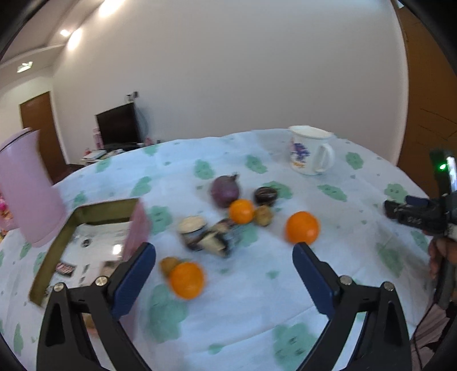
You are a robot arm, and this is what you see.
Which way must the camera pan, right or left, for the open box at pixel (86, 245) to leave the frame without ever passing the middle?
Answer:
right
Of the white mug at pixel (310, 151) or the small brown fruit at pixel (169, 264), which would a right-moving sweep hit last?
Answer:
the white mug
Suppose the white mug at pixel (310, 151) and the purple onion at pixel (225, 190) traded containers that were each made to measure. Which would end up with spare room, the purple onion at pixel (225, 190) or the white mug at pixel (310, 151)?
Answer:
the purple onion
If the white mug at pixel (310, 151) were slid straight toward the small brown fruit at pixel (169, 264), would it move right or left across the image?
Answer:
left
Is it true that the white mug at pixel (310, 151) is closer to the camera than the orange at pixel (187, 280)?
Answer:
no
